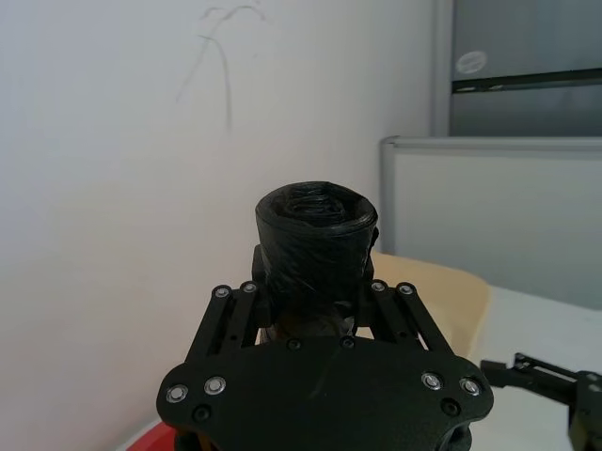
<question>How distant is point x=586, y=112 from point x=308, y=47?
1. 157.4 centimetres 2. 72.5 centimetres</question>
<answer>2</answer>
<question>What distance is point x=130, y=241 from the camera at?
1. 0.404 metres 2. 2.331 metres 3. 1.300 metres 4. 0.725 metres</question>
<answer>1</answer>
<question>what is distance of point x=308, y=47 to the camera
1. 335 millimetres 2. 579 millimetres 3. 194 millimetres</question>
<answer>2</answer>
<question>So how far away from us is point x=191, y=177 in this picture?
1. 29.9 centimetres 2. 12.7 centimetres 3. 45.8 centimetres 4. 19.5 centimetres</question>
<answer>3</answer>
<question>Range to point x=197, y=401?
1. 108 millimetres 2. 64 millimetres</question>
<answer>1</answer>
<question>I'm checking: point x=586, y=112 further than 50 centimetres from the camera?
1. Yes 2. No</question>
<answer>1</answer>
